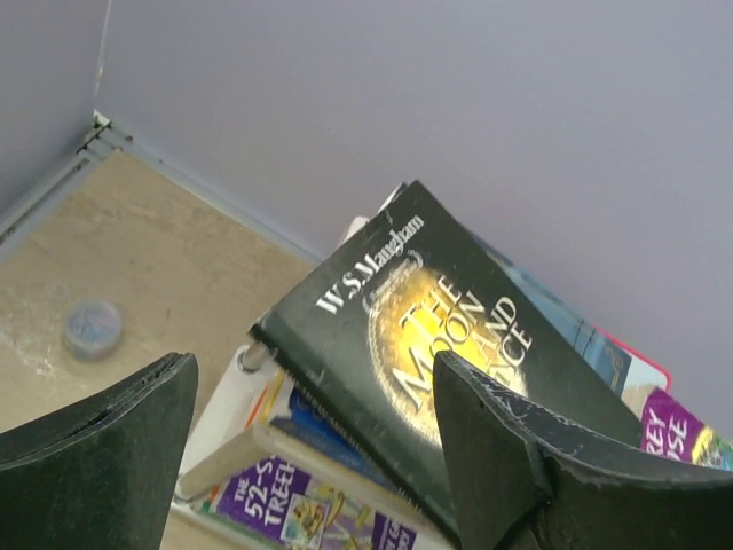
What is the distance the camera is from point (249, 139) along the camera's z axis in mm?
677

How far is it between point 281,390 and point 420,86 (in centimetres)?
42.5

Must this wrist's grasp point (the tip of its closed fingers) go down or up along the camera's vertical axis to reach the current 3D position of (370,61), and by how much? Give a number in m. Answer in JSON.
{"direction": "up", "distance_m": 0.267}

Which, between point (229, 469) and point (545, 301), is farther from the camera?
point (229, 469)

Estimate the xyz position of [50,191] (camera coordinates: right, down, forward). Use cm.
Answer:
(-42.9, -11.3, 64.1)

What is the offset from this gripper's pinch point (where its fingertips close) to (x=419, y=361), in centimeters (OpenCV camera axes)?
(4.3, 1.8, 10.7)

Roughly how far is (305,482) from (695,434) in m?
0.317

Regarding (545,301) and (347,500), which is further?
(347,500)

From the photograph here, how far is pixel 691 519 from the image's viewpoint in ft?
0.156

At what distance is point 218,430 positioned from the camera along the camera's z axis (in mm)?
535

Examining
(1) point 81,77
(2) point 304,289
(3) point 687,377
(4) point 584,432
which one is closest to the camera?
(4) point 584,432

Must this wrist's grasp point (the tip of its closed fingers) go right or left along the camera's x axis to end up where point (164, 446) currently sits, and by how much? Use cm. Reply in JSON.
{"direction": "left", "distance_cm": 3.3}

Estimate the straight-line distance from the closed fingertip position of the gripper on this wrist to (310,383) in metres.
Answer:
0.074

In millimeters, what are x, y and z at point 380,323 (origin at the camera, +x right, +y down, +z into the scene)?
(7, 25, 250)

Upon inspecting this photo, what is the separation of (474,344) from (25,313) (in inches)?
20.74

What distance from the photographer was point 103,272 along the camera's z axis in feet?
2.017

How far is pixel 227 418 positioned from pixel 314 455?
310 millimetres

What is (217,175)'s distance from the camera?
0.744 meters

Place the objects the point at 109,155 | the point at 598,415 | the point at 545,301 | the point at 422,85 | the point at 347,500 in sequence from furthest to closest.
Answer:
the point at 109,155
the point at 422,85
the point at 347,500
the point at 545,301
the point at 598,415

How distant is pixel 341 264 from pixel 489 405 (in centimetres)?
16.0

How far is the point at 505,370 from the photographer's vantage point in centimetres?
28.1

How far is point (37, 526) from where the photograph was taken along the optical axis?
0.066m

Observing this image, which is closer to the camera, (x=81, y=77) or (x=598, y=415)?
(x=598, y=415)

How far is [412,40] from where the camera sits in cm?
52.8

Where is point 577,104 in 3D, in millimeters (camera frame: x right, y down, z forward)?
(223, -180, 533)

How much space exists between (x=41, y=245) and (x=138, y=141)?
0.746ft

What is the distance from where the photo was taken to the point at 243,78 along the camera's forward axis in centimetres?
61.1
